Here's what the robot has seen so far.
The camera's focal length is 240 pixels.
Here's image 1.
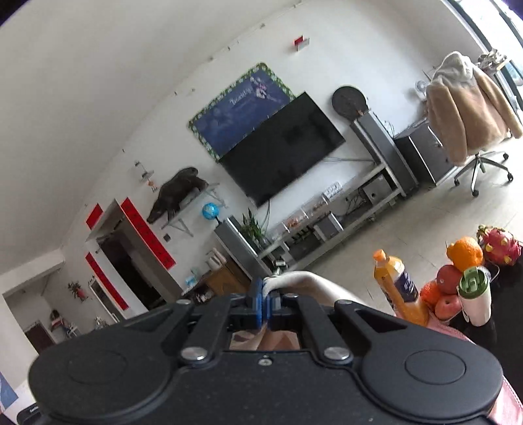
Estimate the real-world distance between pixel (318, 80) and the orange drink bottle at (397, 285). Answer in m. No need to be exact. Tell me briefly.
My estimate is 2.4 m.
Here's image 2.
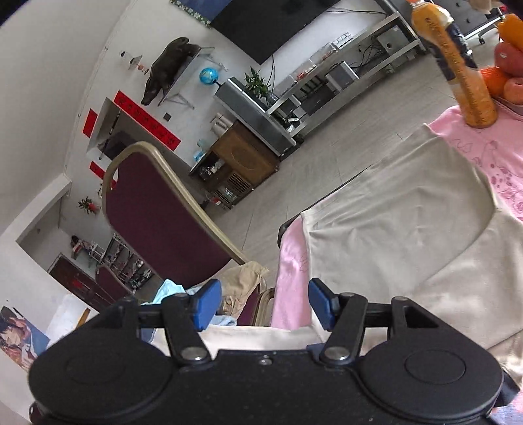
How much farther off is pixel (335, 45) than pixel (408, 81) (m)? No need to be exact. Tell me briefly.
Roughly 0.2 m.
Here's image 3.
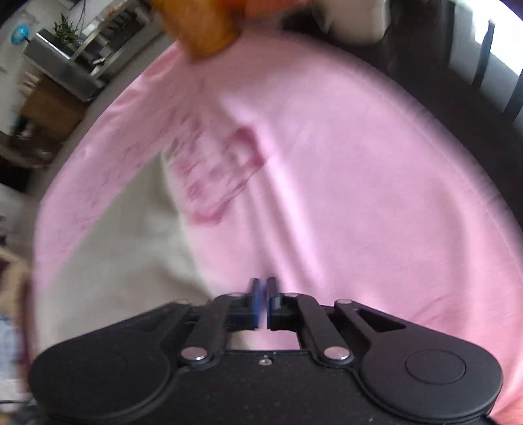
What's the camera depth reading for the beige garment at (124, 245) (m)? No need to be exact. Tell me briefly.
That's 0.2 m.
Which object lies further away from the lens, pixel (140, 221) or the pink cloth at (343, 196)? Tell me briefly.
Pixel (140, 221) is farther.
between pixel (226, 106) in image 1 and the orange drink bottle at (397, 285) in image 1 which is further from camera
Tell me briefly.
I'd go with pixel (226, 106) in image 1.
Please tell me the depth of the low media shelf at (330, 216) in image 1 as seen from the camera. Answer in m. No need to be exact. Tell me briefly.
About 2.3 m.
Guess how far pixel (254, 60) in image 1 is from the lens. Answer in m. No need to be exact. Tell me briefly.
It's about 2.3 m away.
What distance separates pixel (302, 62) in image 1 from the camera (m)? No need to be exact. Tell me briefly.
2.2 m or so.
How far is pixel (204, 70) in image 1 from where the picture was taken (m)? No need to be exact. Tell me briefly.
2.4 m.
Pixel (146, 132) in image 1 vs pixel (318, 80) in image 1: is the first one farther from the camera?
Yes.
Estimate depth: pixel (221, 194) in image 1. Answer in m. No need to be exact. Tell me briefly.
It's 2.7 m away.
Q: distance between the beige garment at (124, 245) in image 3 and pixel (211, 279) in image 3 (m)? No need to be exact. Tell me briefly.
0.1 m or so.
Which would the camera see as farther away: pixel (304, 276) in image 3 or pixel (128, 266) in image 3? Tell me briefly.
It would be pixel (128, 266) in image 3.
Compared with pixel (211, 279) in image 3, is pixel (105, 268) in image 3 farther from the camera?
Yes.
